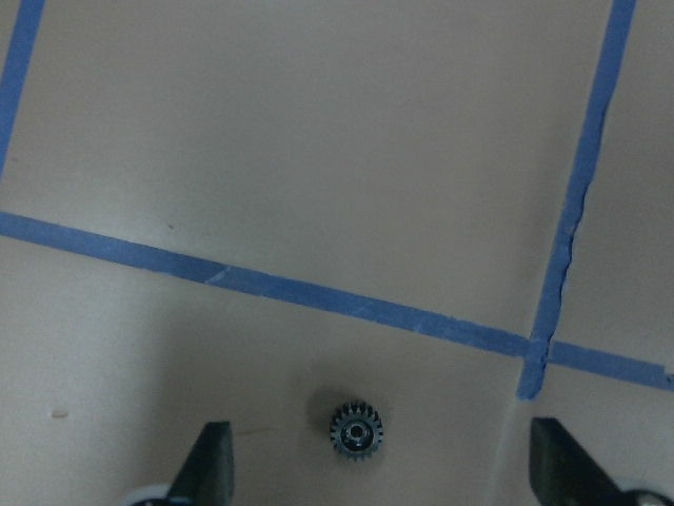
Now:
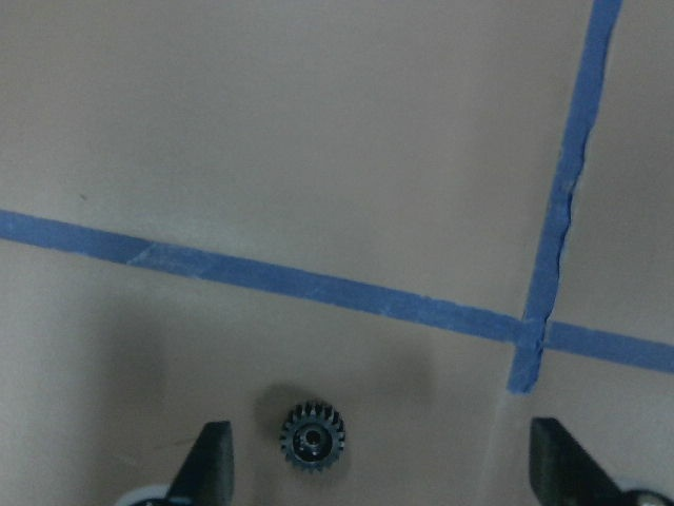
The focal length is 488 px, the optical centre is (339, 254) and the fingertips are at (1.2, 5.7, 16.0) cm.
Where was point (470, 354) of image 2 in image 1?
[486, 366]
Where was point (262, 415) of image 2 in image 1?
[313, 412]
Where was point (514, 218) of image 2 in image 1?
[526, 256]
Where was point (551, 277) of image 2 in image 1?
[554, 304]
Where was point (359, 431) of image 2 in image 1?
[392, 427]
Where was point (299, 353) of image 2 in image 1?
[346, 362]
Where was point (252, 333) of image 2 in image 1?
[307, 344]
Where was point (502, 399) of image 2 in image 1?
[512, 404]
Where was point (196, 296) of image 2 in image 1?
[260, 312]
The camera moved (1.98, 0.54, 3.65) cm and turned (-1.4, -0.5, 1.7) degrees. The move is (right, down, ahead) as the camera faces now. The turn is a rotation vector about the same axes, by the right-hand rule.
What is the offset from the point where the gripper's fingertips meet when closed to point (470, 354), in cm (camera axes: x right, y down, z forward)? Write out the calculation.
In image 1: (486, 366)
Lens distortion: small
Corrected for the turn = (486, 366) rotated by (1.4, 0.5, -1.7) degrees = (493, 349)
Shift in x = 493 - 470 = 23 px
Pixels from centre = 493 - 339 = 154 px
Depth = (focal length * move right - pixels from centre * move ahead) / shift = (488 * 1.98 - 154 * 3.65) / 23 = (966.24 - 562.1) / 23 = 404.14 / 23 = 17.6 cm
Right of the camera = (x - centre x) * depth / focal length = (470 - 339) * 17.6 / 488 = 4.7 cm
Down from the camera = (y - centre y) * depth / focal length = (354 - 254) * 17.6 / 488 = 3.6 cm
From the fingertips = (right, down, depth) - fingertips = (4.7, 3.6, 17.6) - (1.2, 5.7, 16.0) = (3.5, -2.1, 1.6) cm
Is that point where the fingertips would close? no
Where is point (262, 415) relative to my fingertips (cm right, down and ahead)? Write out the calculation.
In image 1: (313, 412)
Lens distortion: small
Corrected for the turn = (313, 412) rotated by (1.4, 0.5, -1.7) degrees = (322, 400)
Shift in x = 322 - 262 = 60 px
Pixels from centre = 322 - 339 = -17 px
Depth = (focal length * move right - pixels from centre * move ahead) / shift = (488 * 1.98 - (-17) * 3.65) / 60 = (966.24 - (-62.05)) / 60 = 1028.29 / 60 = 17.1 cm
Right of the camera = (x - centre x) * depth / focal length = (262 - 339) * 17.1 / 488 = -2.7 cm
Down from the camera = (y - centre y) * depth / focal length = (415 - 254) * 17.1 / 488 = 5.6 cm
From the fingertips = (right, down, depth) - fingertips = (-2.7, 5.6, 17.1) - (1.2, 5.7, 16.0) = (-3.9, -0.1, 1.1) cm
Is that point where the fingertips would close? maybe
